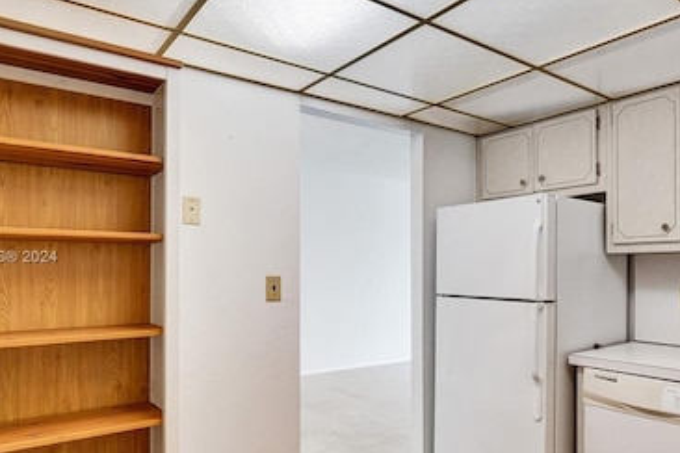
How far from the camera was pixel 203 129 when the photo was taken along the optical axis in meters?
2.43

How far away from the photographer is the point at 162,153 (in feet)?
6.65

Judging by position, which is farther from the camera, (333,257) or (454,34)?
(333,257)

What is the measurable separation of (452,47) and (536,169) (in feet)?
3.87

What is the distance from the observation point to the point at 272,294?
2524 millimetres

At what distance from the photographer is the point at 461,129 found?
10.5ft

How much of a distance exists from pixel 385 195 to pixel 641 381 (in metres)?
5.12

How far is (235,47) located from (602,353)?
2091mm

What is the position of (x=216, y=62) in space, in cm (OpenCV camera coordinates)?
(-50, -68, 235)

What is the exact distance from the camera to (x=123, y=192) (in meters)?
2.13

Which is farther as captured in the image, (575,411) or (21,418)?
(575,411)

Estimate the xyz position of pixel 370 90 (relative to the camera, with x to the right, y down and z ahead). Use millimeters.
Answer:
(166, -656, 2605)

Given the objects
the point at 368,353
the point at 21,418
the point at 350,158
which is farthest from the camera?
the point at 368,353

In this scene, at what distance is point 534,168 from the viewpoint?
2.95 metres

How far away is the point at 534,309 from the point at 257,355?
1296mm

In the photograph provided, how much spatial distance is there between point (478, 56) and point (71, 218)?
165cm

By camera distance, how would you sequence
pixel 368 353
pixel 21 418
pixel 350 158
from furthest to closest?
1. pixel 368 353
2. pixel 350 158
3. pixel 21 418

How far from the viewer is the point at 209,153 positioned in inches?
95.8

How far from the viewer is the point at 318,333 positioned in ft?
21.0

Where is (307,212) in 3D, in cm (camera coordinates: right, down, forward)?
(-34, -15, 634)

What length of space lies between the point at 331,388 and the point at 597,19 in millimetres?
4696

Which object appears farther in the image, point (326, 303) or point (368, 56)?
point (326, 303)

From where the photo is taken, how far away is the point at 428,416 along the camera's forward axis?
299cm
